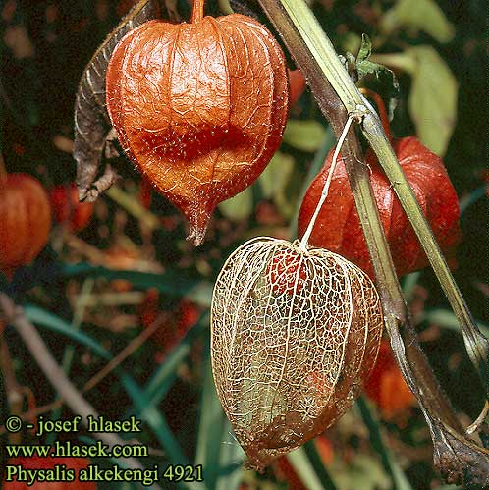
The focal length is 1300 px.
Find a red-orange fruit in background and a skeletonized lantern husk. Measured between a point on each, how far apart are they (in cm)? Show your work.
Red-orange fruit in background: at (391, 211), depth ≈ 32.4 cm
Skeletonized lantern husk: at (290, 343), depth ≈ 30.9 cm
Offset across the image ≈ 4.1 cm
Depth offset = 32.4 - 30.9 = 1.5 cm
Total distance = √(offset across the image² + depth offset²) = √(4.1² + 1.5²) = 4.4 cm
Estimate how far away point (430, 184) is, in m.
0.335
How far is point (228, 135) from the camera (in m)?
0.307
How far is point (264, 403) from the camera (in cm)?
31.1
